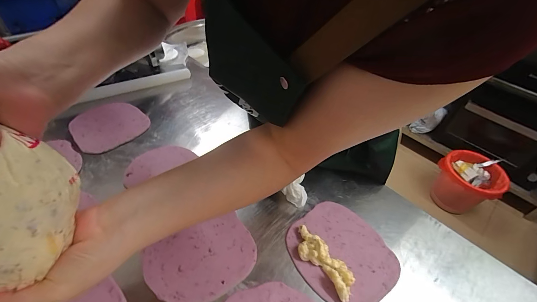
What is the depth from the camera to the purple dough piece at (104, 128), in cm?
53.7
